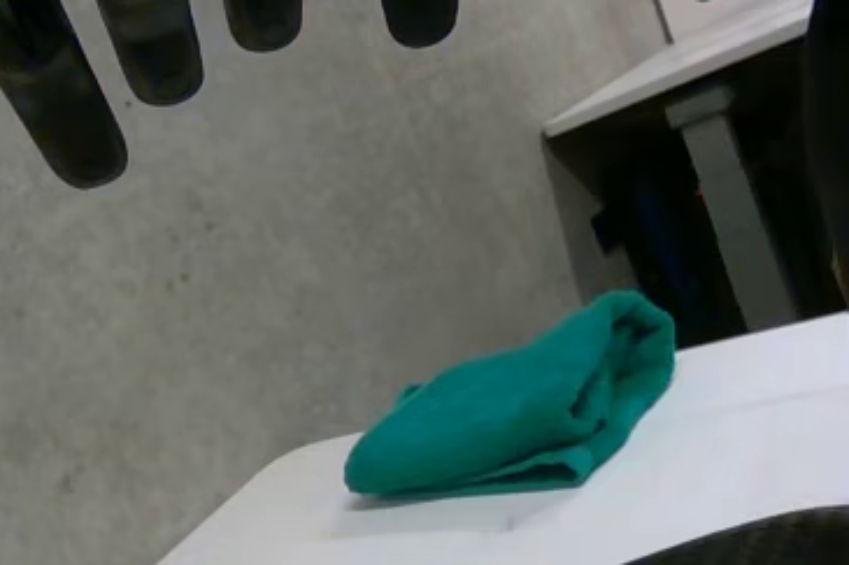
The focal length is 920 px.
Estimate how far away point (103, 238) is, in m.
0.844
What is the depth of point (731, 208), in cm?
164.0
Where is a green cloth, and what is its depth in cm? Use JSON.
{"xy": [512, 415], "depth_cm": 60.9}
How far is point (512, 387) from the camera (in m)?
0.636
